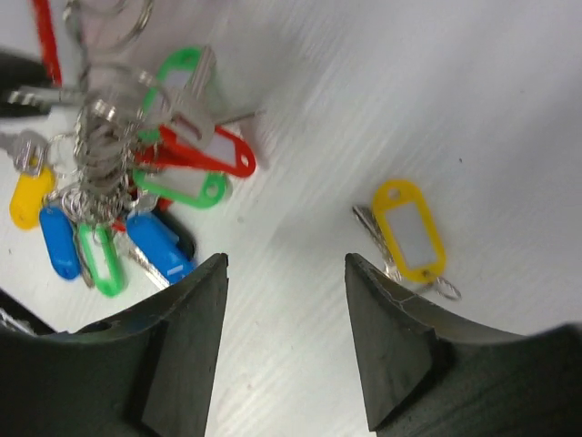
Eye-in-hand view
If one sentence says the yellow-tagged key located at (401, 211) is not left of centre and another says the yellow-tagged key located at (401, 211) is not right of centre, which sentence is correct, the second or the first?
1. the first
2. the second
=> 1
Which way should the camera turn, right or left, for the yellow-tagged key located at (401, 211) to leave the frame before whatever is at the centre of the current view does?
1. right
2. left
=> 2
